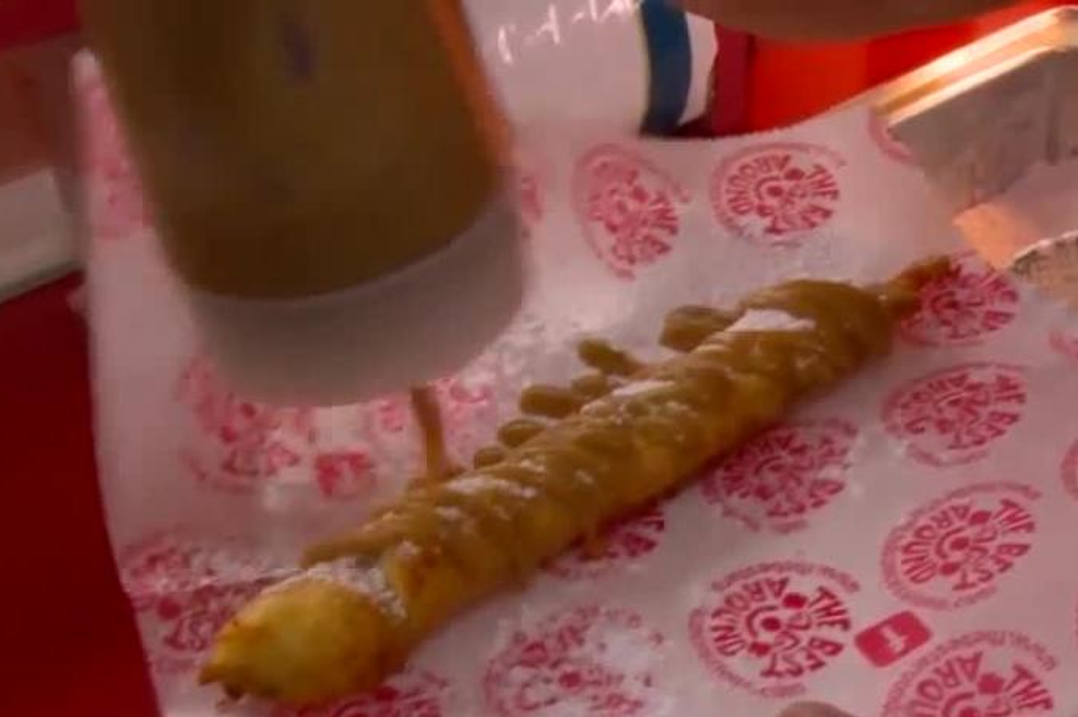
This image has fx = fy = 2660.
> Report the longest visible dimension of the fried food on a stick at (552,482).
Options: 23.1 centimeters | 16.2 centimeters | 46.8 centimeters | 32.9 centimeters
23.1 centimeters
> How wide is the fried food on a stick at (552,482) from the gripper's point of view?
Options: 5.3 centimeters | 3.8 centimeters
3.8 centimeters
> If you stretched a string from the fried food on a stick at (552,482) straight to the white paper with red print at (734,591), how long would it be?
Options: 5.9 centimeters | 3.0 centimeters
5.9 centimeters
